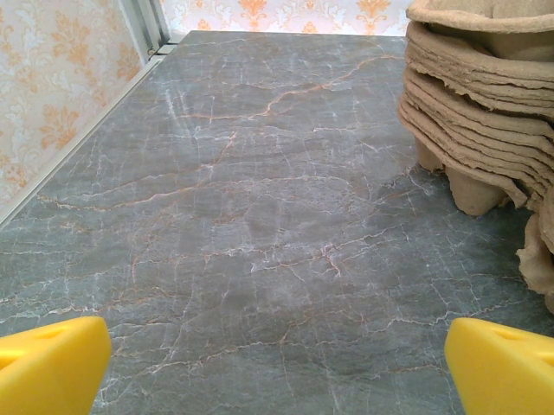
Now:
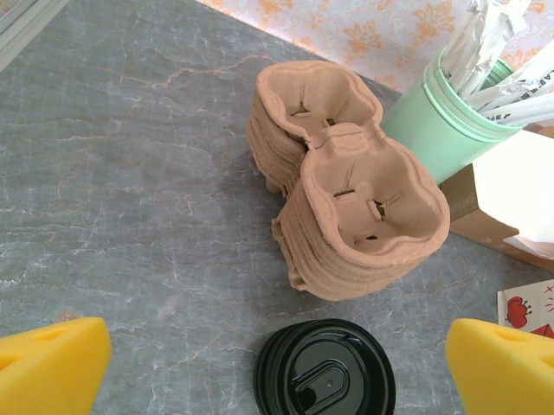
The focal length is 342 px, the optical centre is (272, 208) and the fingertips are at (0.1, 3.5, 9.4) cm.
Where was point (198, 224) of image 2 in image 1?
[357, 291]
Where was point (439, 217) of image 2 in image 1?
out of view
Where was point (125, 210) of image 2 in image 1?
[231, 285]
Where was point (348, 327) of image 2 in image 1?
out of view
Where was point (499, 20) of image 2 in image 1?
out of view
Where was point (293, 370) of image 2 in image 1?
out of view
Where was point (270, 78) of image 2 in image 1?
[429, 7]
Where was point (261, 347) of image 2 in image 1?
out of view
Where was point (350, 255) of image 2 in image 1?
out of view
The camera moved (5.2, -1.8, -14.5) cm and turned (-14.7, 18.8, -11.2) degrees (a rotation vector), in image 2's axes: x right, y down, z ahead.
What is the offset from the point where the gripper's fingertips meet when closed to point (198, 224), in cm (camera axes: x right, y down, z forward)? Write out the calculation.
In image 1: (357, 291)
Lens distortion: small
Without the rotation = (357, 291) rotated by (14.7, -18.8, 11.2) degrees = (234, 204)
Disparity in x = 234 − 198 = 36 px
Pixels from centre = 234 − 272 = -38 px
Depth = (focal length × move right − pixels from centre × move ahead) / disparity = (342 × 5.2 − (-38) × (-14.5)) / 36 = (1778.4 − 551) / 36 = 1227.4 / 36 = 34.1 cm
Right of the camera = (x − centre x) × depth / focal length = (198 − 272) × 34.1 / 342 = -7.4 cm
Down from the camera = (y − centre y) × depth / focal length = (224 − 208) × 34.1 / 342 = 1.6 cm
From the fingertips = (right, down, depth) − fingertips = (-7.4, 1.6, 34.1) − (0.1, 3.5, 9.4) = (-7.5, -1.9, 24.7) cm
Between the fingers? no
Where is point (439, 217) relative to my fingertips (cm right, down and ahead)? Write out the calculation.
In image 1: out of view, so can't triangulate
Depth by eye ≈ 25.4 cm
Right of the camera = (x − centre x) × depth / focal length = (439 − 272) × 25.4 / 342 = 12.4 cm
Down from the camera = (y − centre y) × depth / focal length = (217 − 208) × 25.4 / 342 = 0.7 cm
From the fingertips = (right, down, depth) − fingertips = (12.4, 0.7, 25.4) − (0.1, 3.5, 9.4) = (12.3, -2.8, 16.0) cm
Between the fingers? no
